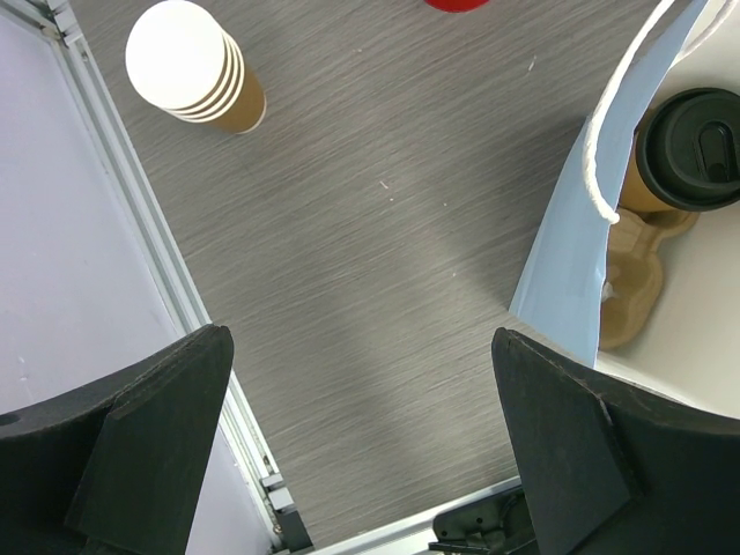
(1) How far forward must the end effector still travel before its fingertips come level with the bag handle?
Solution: 2.0 inches
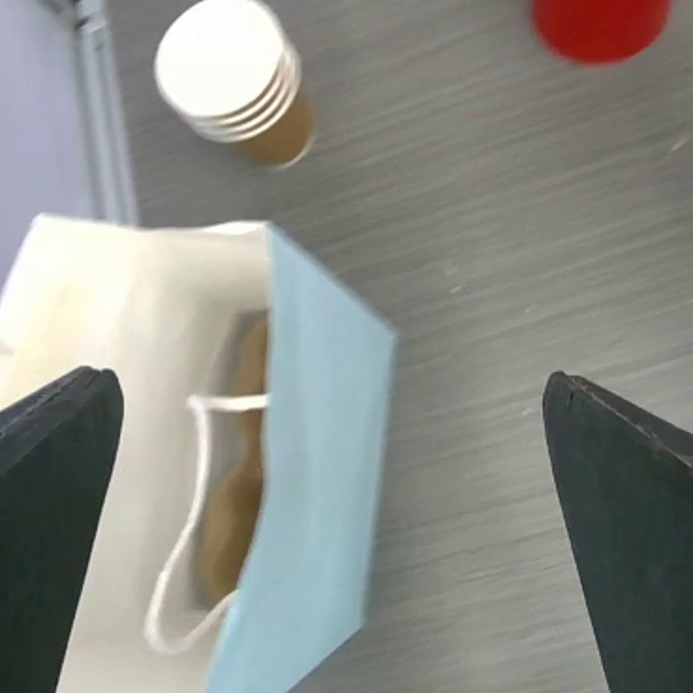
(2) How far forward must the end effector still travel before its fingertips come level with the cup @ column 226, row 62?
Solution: 13.5 inches
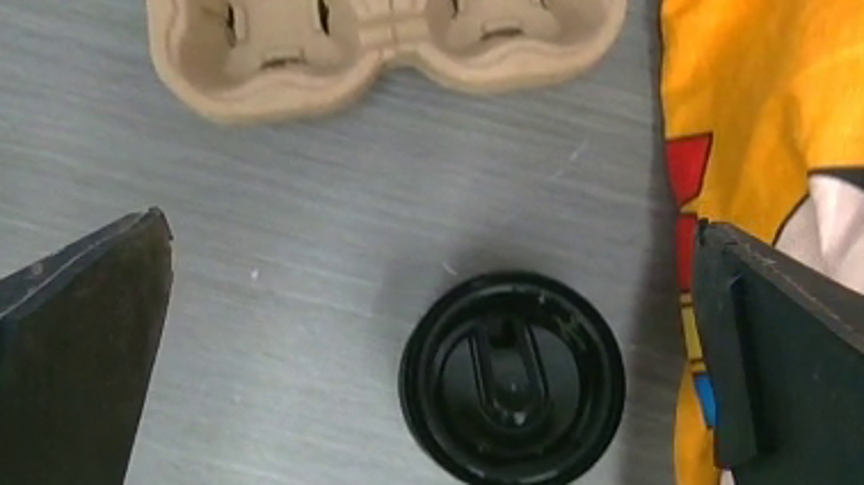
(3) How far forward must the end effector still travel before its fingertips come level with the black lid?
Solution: 3.2 inches
